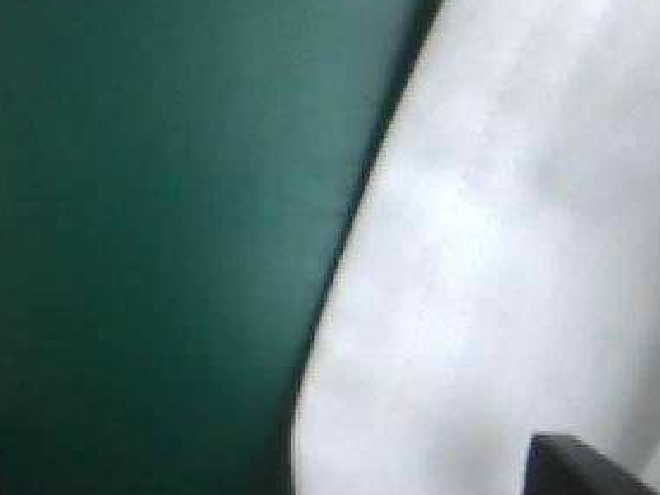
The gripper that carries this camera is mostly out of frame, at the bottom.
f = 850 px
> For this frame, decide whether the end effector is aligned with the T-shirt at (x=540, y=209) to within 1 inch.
no
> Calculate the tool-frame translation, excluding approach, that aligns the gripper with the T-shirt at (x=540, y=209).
4.0 cm right, 3.6 cm up
